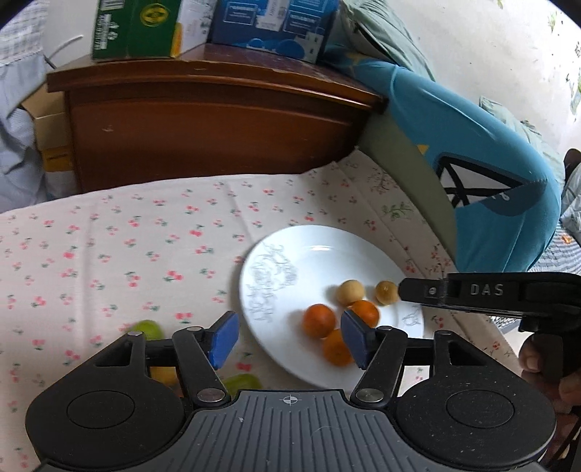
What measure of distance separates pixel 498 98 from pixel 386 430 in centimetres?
129.8

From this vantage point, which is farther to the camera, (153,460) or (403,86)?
(403,86)

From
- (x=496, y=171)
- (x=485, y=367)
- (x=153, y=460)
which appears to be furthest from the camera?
(x=496, y=171)

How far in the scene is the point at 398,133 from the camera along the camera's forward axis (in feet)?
1.121

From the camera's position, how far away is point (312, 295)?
0.924 ft

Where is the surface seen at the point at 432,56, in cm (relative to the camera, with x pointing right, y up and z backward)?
(46.5, 64.1, -63.3)

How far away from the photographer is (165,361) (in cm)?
8.7

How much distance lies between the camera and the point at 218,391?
0.205 ft

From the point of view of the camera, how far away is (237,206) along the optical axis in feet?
1.126

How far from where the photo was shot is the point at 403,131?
1.086 feet

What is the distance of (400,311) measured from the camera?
0.289 metres

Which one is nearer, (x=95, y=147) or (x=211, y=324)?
(x=211, y=324)

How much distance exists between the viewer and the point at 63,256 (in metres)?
0.218

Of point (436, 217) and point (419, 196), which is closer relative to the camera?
point (436, 217)

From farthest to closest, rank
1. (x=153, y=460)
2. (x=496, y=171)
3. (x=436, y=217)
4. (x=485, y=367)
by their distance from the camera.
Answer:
(x=436, y=217), (x=496, y=171), (x=485, y=367), (x=153, y=460)

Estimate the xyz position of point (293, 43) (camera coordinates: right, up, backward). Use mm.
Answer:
(5, 418, -428)

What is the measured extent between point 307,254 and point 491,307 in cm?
22.5

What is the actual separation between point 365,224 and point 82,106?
43.2 cm

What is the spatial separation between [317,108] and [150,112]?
237mm

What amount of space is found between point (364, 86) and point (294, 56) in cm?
18.7

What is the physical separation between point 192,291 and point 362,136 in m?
0.359

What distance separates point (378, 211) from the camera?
358 millimetres

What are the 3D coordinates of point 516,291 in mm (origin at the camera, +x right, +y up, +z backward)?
(109, -20, -97)
